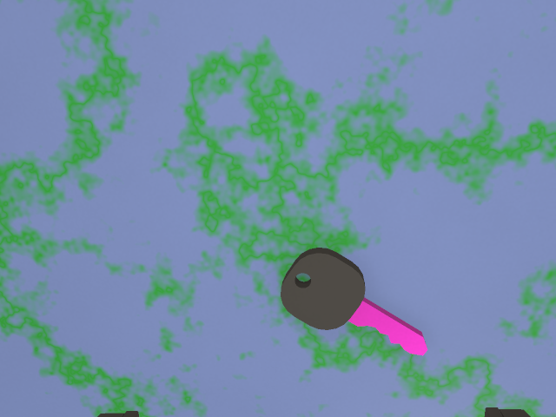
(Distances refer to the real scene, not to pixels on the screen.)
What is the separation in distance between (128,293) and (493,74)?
10.3 centimetres

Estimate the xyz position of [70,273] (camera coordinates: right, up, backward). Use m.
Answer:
(-0.053, -0.017, -0.138)

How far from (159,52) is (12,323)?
83mm

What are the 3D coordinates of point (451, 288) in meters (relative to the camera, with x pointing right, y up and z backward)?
(0.043, -0.020, -0.128)

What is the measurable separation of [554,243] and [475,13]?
0.057m

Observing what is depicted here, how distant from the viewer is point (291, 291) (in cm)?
12.9

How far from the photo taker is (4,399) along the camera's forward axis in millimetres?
153

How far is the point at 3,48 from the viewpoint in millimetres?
123

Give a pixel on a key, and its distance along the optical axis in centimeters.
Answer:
(340, 299), 12.8 centimeters

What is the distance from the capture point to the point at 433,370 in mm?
136

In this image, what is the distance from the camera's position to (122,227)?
0.133 m

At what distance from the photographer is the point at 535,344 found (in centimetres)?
13.0

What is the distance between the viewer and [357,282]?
4.98 inches

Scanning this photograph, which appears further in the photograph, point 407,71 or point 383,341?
point 383,341

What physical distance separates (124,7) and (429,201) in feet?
0.266

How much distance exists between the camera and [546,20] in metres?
0.108
